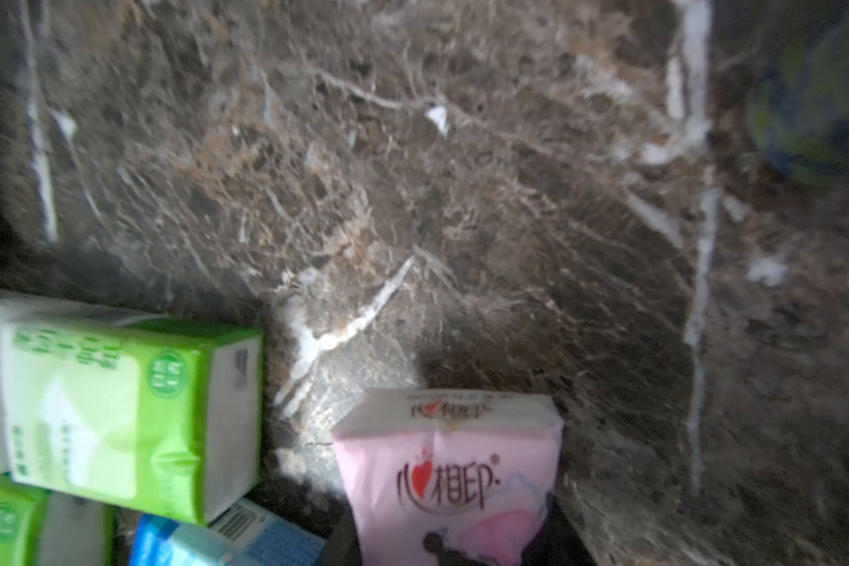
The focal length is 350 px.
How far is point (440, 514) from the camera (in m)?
0.07
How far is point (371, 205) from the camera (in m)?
0.11
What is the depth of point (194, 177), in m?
0.12
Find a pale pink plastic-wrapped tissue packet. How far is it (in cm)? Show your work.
Location: (448, 468)
Endpoints: (347, 496), (548, 496)
Size in the image = 548 - 347 = 201 px
Physical size ≈ 4.0 cm
Depth = focal length · physical size / size in the image = 350 · 4.0 / 201 = 7.0 cm
